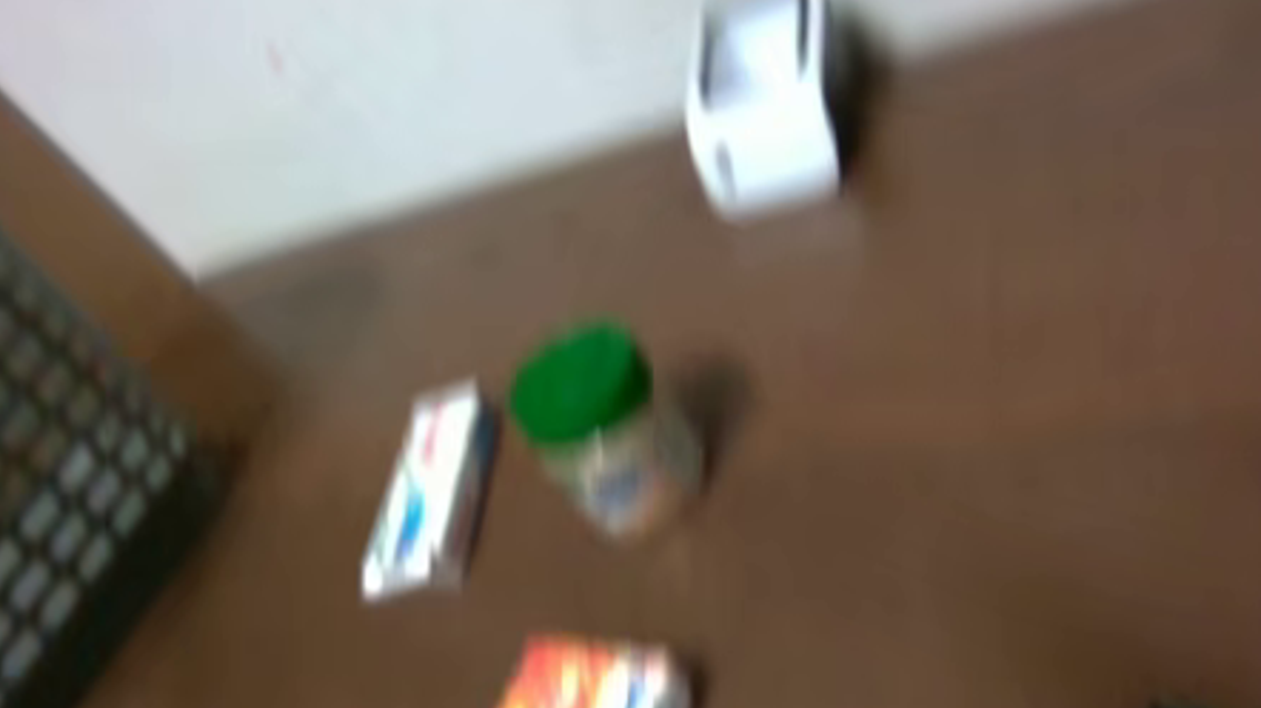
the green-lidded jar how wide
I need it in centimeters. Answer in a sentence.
The estimated width of the green-lidded jar is 5.8 cm.
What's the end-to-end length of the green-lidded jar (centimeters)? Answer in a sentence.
In real life, the green-lidded jar is about 9.8 cm long.
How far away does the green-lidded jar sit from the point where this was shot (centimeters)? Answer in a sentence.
The green-lidded jar is at a depth of 40.3 cm.
